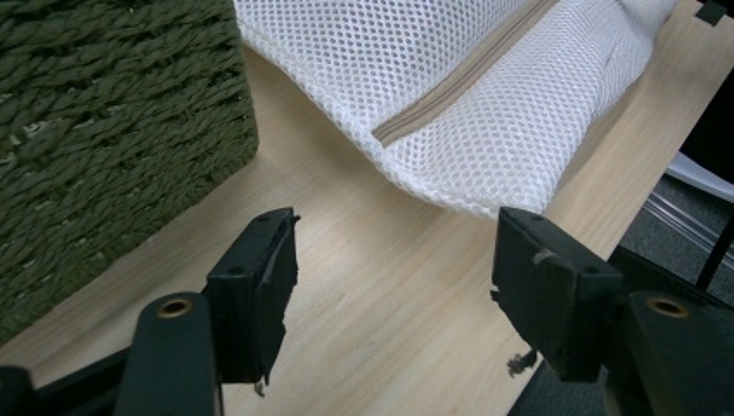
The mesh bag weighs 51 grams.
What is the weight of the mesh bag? The mesh bag weighs 51 grams.
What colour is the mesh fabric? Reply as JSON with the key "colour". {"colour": "white"}
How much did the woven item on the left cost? The photo doesn't show what the woven item cost, so I can't tell.
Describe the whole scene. A pair of dark gripper jaws is held open above a light wood-grain surface. A woven green item stands on the left, and a mesh bag with a beige zip lies at the top. Beyond the edge of the surface on the right, a dark floor area is visible.
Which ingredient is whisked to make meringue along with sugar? Egg whites
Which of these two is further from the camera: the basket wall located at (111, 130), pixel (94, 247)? Pixel (94, 247).
